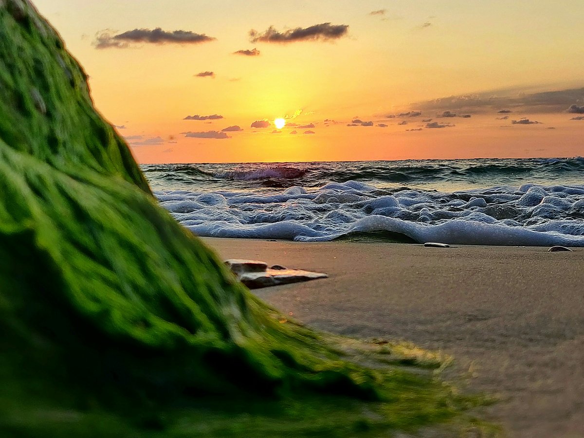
In camera coordinates, pixel (63, 313) has a depth of 1.44 metres.
The image puts the rock at (266, 275) at a depth of 2.51 metres.
The depth of pixel (185, 268) is 1.70 metres.
Taking depth into account, pixel (188, 359) and the rock at (266, 275) are 1.02 metres apart.
Measured in 3D, the distance from pixel (1, 11) to pixel (185, 268) is 0.68 metres.
